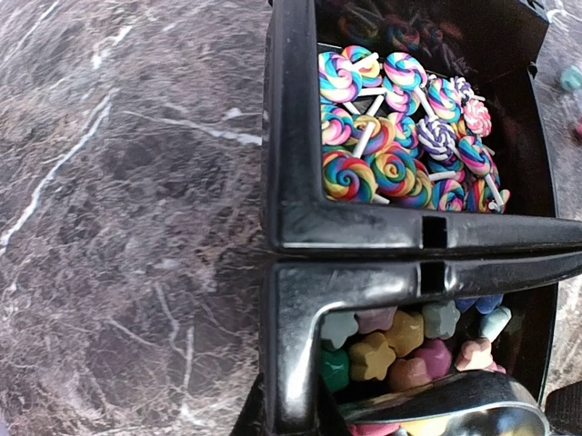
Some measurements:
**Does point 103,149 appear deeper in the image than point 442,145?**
yes

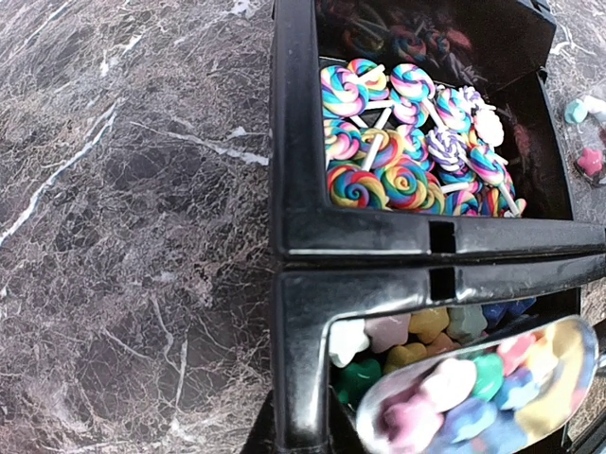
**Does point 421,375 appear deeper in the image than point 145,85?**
no

